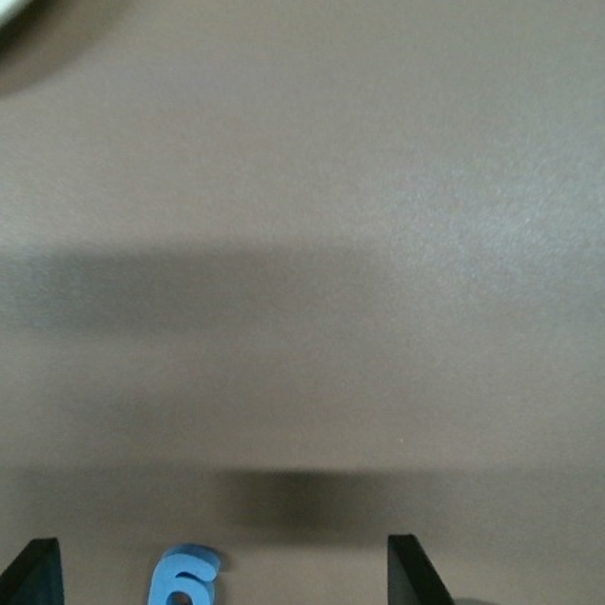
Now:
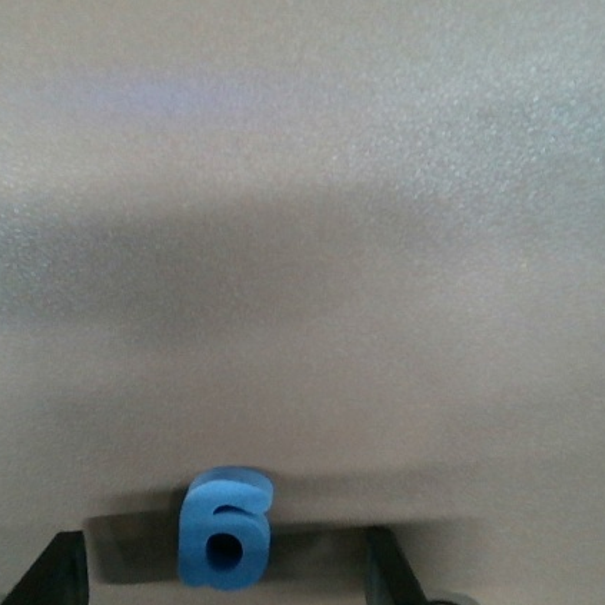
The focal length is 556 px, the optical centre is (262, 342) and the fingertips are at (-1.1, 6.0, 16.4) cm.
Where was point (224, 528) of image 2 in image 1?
[182, 587]
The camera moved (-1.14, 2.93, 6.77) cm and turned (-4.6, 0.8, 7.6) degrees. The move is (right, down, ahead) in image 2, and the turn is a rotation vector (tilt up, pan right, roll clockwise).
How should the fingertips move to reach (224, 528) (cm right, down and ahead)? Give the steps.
In image 1: (182, 587)
Lens distortion: small
Corrected for the turn = (182, 587) rotated by (4.6, -0.8, -7.6) degrees = (206, 544)
Disparity in x = 206 - 224 = -18 px
Pixels from centre = 206 - 262 = -56 px
Depth = (focal length * move right - pixels from centre * move ahead) / disparity = (556 * (-1.14) - (-56) * 6.77) / (-18) = (-633.84 - (-379.12)) / (-18) = -254.72 / (-18) = 14.2 cm
Right of the camera = (x - centre x) * depth / focal length = (224 - 262) * 14.2 / 556 = -1.0 cm
Down from the camera = (y - centre y) * depth / focal length = (528 - 342) * 14.2 / 556 = 4.8 cm
Offset = (right, down, depth) - fingertips = (-1.0, 4.8, 14.2) - (-1.1, 6.0, 16.4) = (0.1, -1.2, -2.2) cm
Between the fingers? maybe
